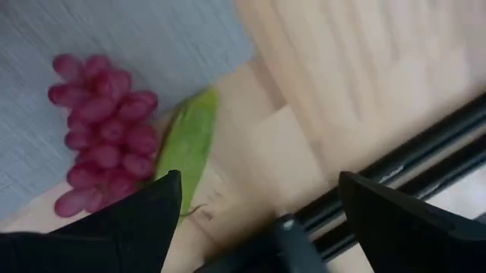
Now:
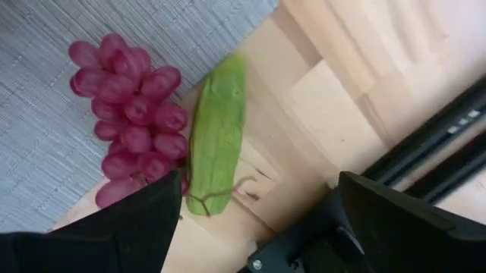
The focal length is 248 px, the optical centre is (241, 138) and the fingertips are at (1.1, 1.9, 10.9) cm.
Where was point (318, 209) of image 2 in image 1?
[263, 234]
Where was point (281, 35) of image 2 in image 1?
[254, 80]
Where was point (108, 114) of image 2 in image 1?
[82, 129]
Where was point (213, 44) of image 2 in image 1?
[193, 78]
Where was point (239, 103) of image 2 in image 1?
[207, 135]
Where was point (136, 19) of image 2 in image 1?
[125, 41]
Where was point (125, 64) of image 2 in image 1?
[107, 87]
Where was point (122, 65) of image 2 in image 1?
[104, 87]
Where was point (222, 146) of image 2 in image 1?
[185, 171]
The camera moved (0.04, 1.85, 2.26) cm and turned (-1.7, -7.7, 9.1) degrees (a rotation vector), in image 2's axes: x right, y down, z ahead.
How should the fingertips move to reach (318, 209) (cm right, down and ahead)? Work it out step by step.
Match in image 1: (263, 234)
Lens distortion: small, but there's too little parallax to triangulate reliably
Depth by eye ≈ 22.6 cm
Right of the camera ≈ 7.1 cm
Down from the camera ≈ 6.6 cm
Offset = (right, down, depth) − fingertips = (7.1, 6.6, 22.6) − (1.1, 1.9, 10.9) = (6.0, 4.7, 11.7) cm
Between the fingers? no
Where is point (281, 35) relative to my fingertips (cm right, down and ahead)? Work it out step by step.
Match in image 1: (254, 80)
Lens distortion: small
With the camera's turn undone = (254, 80) rotated by (1.7, 7.7, -9.1) degrees = (278, 67)
Shift in y = 67 − 35 = 32 px
Pixels from centre = 67 − 138 = -71 px
Depth = (focal length × move down − pixels from centre × move ahead) ÷ shift = (248 × 1.85 − (-71) × 2.26) ÷ 32 = (458.8 − (-160.46)) ÷ 32 = 619.26 ÷ 32 = 19.4 cm
Right of the camera = (x − centre x) × depth ÷ focal length = (281 − 241) × 19.4 ÷ 248 = 3.1 cm
Down from the camera = (y − centre y) × depth ÷ focal length = (35 − 138) × 19.4 ÷ 248 = -8.1 cm
Offset = (right, down, depth) − fingertips = (3.1, -8.1, 19.4) − (1.1, 1.9, 10.9) = (2.0, -10.0, 8.5) cm
Between the fingers? no
